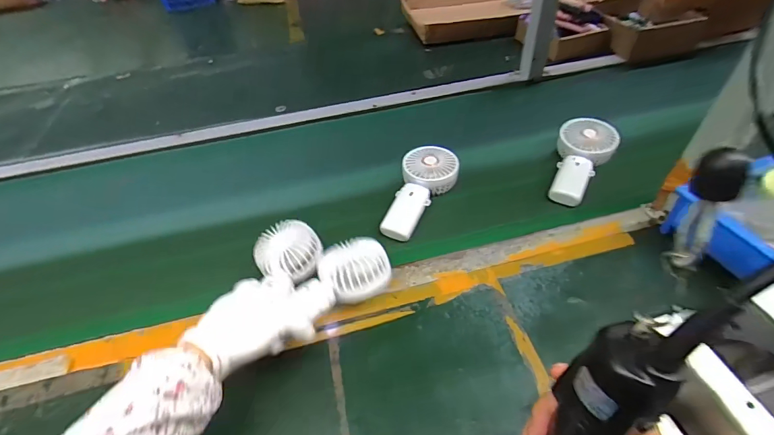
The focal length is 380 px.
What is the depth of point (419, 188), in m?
0.584
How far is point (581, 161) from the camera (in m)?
0.603
